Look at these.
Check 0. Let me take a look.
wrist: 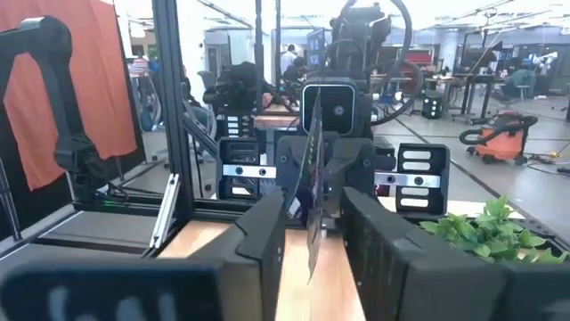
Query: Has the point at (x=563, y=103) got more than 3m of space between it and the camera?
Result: Yes
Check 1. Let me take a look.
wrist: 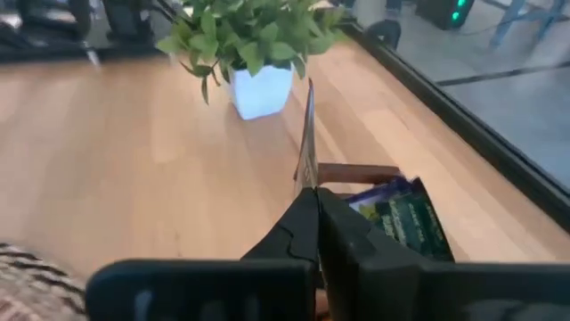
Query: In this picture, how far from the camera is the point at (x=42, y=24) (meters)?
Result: 0.39
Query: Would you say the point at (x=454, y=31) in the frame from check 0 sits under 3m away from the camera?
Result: No
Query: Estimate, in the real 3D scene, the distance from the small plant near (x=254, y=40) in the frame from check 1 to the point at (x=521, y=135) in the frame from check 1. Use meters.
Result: 2.00
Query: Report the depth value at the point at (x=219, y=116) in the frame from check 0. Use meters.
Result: 2.11
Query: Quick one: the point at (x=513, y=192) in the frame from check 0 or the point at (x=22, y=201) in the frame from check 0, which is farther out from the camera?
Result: point at (x=513, y=192) in the frame from check 0
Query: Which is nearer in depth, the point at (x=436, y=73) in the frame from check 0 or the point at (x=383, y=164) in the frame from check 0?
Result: point at (x=383, y=164) in the frame from check 0
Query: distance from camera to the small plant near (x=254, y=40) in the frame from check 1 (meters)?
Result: 0.25
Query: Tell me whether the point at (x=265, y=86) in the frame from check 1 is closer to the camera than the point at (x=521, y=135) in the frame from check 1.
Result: Yes
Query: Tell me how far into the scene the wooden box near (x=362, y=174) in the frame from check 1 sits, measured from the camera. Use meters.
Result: 0.26
